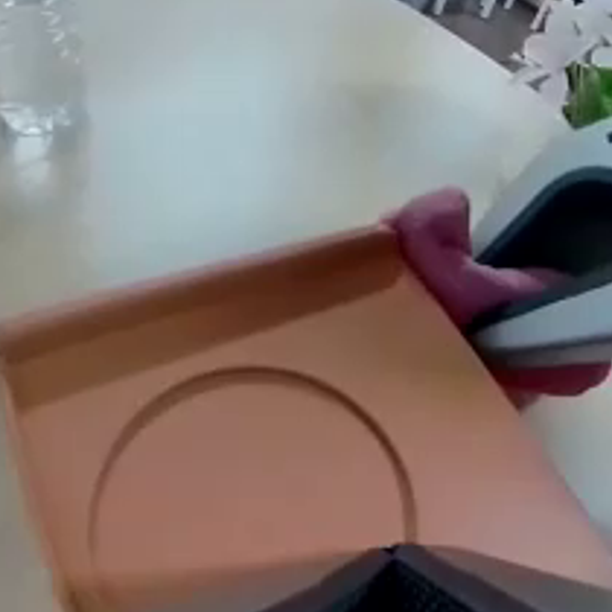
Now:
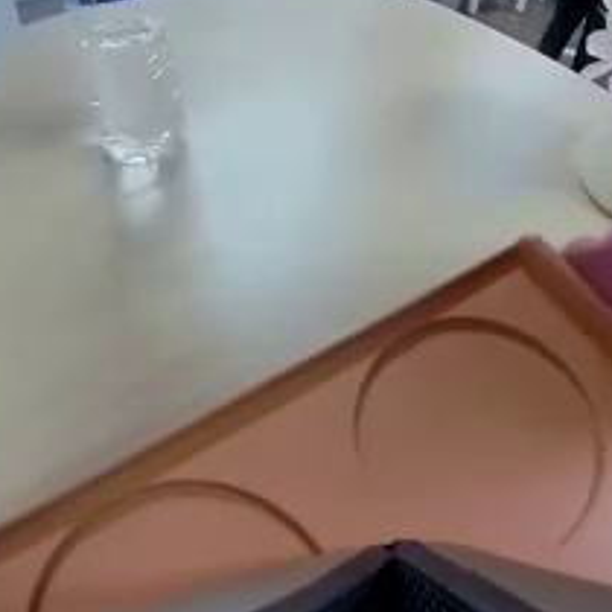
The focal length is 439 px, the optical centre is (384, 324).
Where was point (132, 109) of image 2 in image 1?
[26, 76]
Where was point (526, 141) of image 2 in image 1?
[455, 142]
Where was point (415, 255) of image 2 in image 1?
hidden
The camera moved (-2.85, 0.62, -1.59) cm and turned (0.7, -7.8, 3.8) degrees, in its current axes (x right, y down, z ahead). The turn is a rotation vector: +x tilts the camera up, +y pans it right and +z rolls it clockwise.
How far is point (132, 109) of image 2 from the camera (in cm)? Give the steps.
Match in image 1: (26, 76)
Lens distortion: too large to triangulate
Depth by eye ≈ 25.4 cm
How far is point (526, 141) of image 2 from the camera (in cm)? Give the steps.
Match in image 1: (455, 142)
Lens distortion: too large to triangulate
Depth by eye ≈ 38.5 cm
